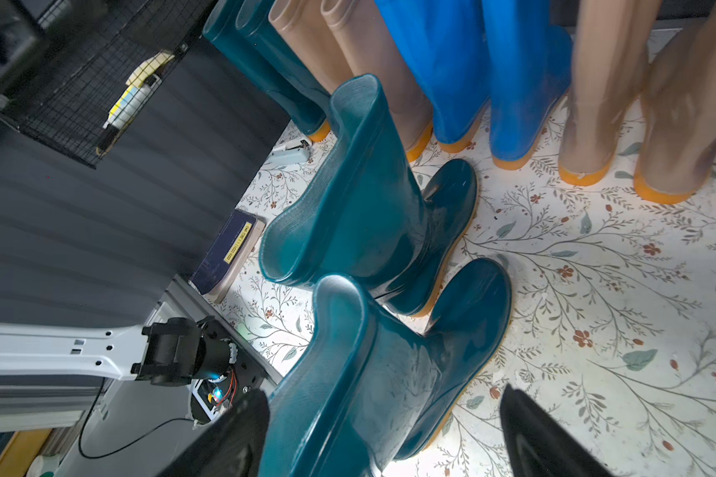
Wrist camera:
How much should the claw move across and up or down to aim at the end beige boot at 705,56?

Right: 24.3 centimetres, up: 11.2 centimetres.

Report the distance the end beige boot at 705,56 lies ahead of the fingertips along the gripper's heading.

19.3 centimetres.

